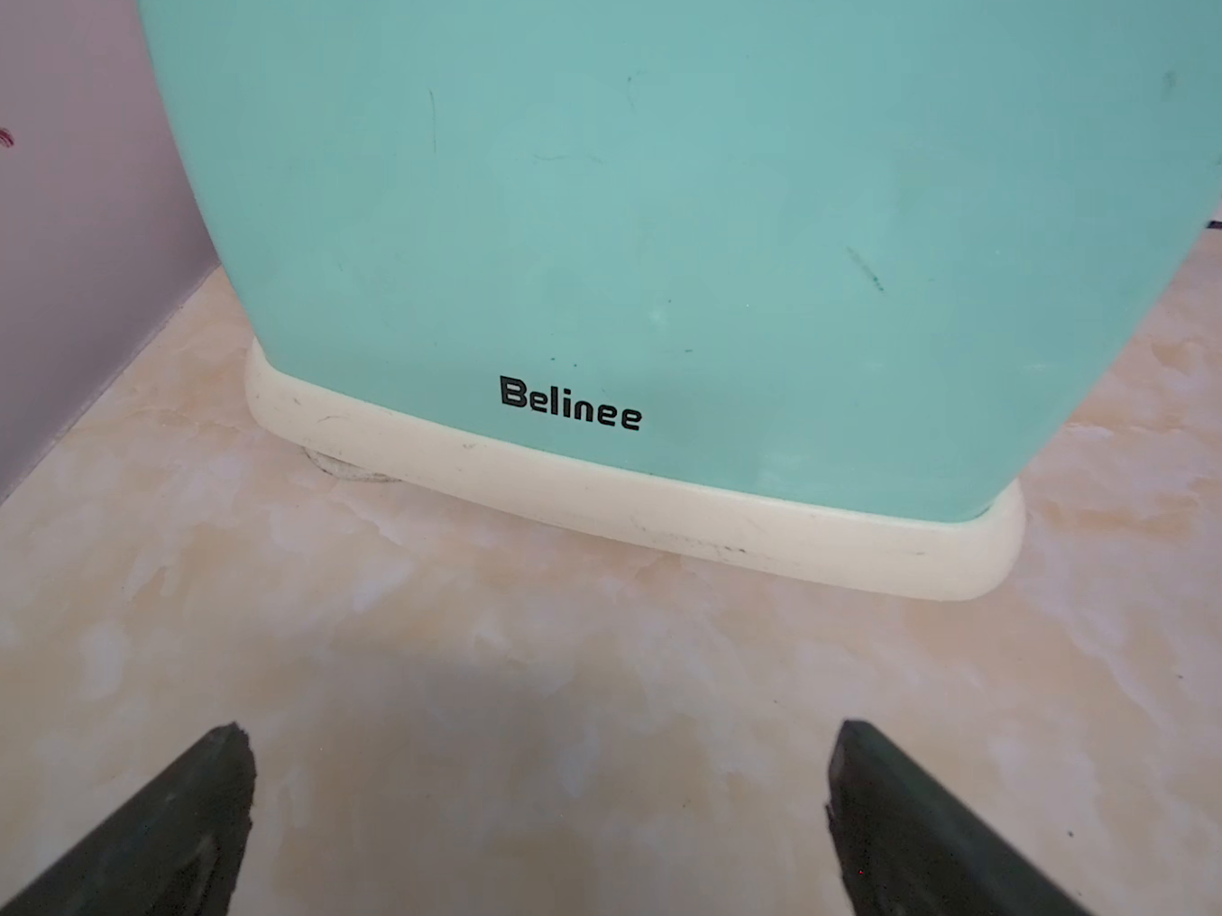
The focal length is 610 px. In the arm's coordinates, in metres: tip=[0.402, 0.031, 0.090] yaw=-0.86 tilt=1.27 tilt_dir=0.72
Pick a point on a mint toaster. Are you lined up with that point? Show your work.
Mint toaster: pixel (691, 182)
Where the gripper would land, going straight down: (533, 885)
Error right in the picture ≈ 0.032 m
Error up in the picture ≈ 0.080 m
Picture right, in the arm's axes = (cos(yaw), sin(yaw)) = (cos(-0.86), sin(-0.86)) = (0.652, -0.758)
Picture up, in the arm's axes = (-sin(yaw), cos(yaw)) = (0.758, 0.652)
Move = error right · picture right + error up · picture up = 0.032 · (0.652, -0.758) + 0.080 · (0.758, 0.652) = (0.082, 0.028) m
New position = tip + move = (0.402, 0.031) + (0.082, 0.028) = (0.484, 0.059) m
Distance to move = √(0.082² + 0.028²) = 0.087 m
Lined up (within 0.02 m)? 0.087 ≥ 0.02, so no
